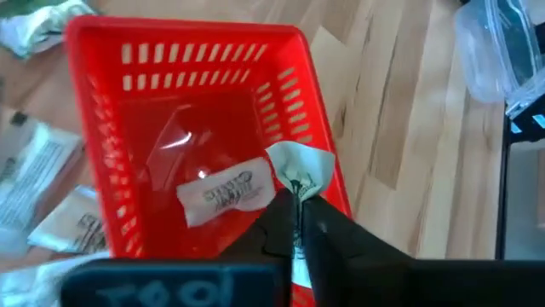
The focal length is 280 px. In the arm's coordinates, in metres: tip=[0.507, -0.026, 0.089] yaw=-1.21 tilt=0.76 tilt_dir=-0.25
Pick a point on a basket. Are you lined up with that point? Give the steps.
Basket: at (154, 66)
Where the gripper would land if lowered vertically: (232, 213)
Offset right in the image ~ -0.056 m
Offset up in the image ~ 0.069 m
Image right, in the arm's axes = (cos(yaw), sin(yaw)) = (cos(-1.21), sin(-1.21)) = (0.353, -0.936)
Image up, in the arm's axes = (-sin(yaw), cos(yaw)) = (0.936, 0.353)
Move = offset right * image right + offset up * image up = -0.056 * (0.353, -0.936) + 0.069 * (0.936, 0.353) = (0.045, 0.077) m
Target = tip + move = (0.507, -0.026) + (0.045, 0.077) = (0.552, 0.051) m
Distance to move = sqrt(0.045**2 + 0.077**2) = 0.089 m
Lined up (within 0.02 m)? 0.089 >= 0.02, so no
